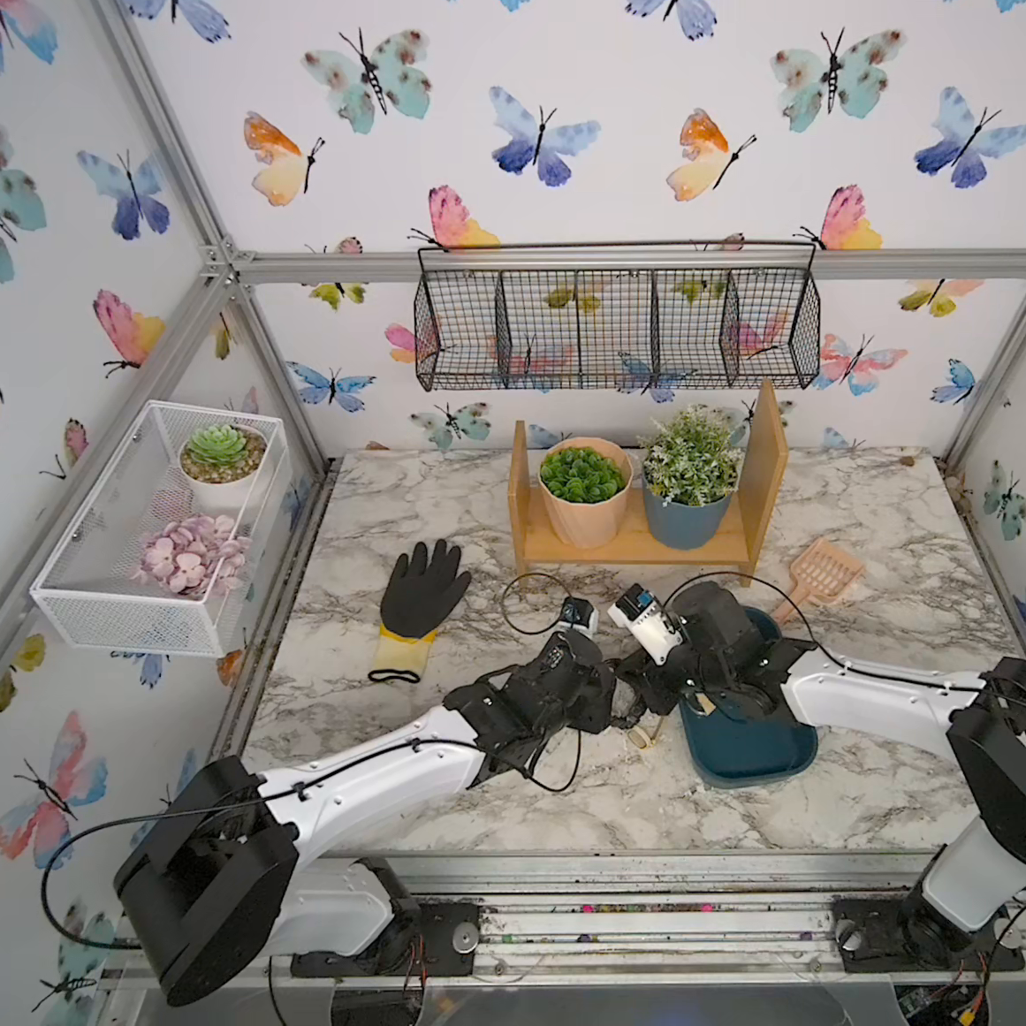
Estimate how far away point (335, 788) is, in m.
0.478
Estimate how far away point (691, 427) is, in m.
0.931
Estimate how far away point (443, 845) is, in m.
0.822
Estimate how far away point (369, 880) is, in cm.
65.2
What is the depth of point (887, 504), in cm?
117.0
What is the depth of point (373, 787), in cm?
49.9
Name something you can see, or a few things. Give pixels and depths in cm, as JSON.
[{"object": "pink pot green plant", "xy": [585, 483], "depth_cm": 93.0}, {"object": "white pot succulent", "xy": [219, 466], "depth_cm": 72.7}, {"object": "blue pot flowering plant", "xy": [690, 463], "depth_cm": 90.2}, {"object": "black wire basket", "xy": [752, 316], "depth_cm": 99.6}, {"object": "pink artificial flowers", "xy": [198, 554], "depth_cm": 63.9}, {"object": "wooden shelf", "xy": [771, 431], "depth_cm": 85.6}]
